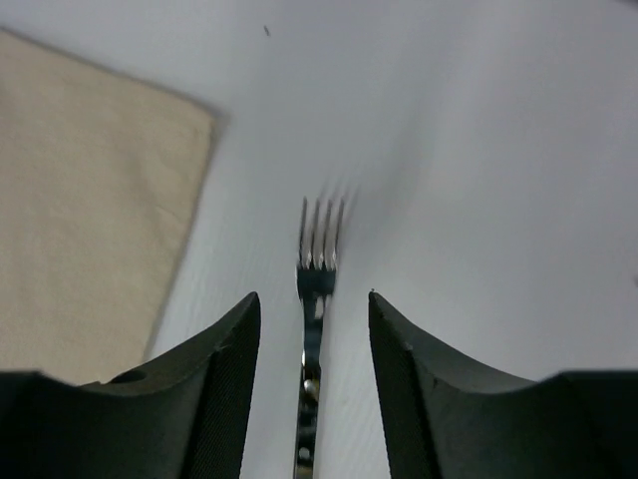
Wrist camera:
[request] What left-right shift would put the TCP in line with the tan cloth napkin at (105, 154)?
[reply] 0.115 m to the left.
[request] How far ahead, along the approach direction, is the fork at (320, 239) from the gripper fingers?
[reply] 0.068 m.
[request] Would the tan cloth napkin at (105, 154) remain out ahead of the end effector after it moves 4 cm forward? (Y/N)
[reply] Y.
